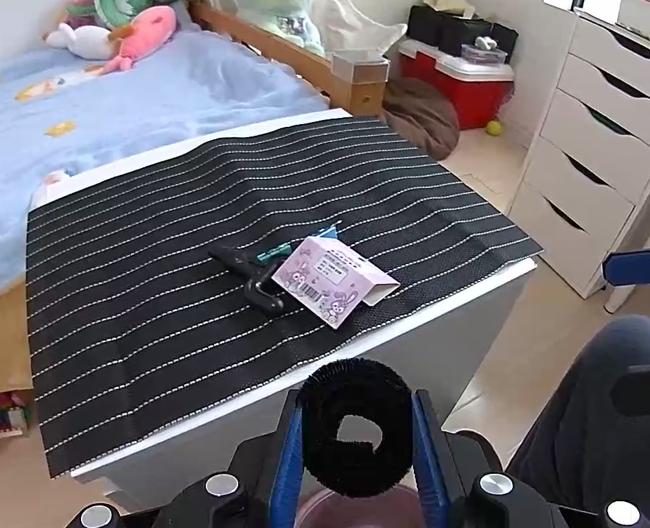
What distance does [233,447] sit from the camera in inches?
10.49

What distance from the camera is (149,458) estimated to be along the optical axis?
0.221m

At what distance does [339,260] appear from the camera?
28.8 centimetres

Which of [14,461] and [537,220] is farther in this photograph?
[537,220]

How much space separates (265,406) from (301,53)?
24.88 inches

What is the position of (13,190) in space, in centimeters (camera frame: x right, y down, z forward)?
(-47.3, -12.2, 50.7)

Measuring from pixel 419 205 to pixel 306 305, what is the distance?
17.0cm

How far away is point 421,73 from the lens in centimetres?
159.4

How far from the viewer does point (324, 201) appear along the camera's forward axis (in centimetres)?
38.5

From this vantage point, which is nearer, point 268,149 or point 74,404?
point 74,404

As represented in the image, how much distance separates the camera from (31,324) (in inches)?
10.54

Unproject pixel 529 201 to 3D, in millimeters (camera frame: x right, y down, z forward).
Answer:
(571, -187, 1087)

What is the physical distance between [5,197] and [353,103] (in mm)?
539

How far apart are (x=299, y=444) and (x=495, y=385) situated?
0.819 meters

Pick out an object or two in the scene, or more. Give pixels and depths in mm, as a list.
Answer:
- black fuzzy roll (355, 429): 371 mm

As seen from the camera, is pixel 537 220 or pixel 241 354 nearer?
pixel 241 354

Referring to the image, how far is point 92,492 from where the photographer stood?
0.594m

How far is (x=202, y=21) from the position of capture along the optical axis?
3.839 ft
